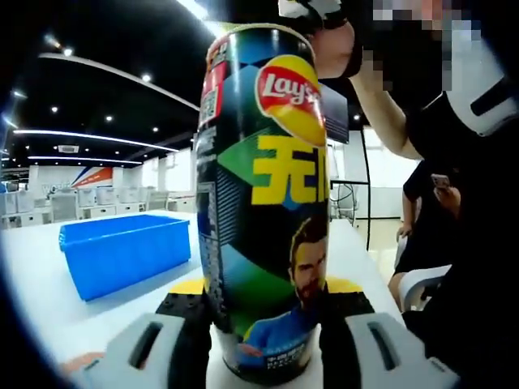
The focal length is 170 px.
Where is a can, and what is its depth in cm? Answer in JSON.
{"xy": [262, 176], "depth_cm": 5.7}
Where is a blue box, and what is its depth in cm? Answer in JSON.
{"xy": [138, 238], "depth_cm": 18.1}
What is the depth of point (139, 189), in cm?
207.6
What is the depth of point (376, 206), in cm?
399.8
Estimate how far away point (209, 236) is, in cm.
6.3
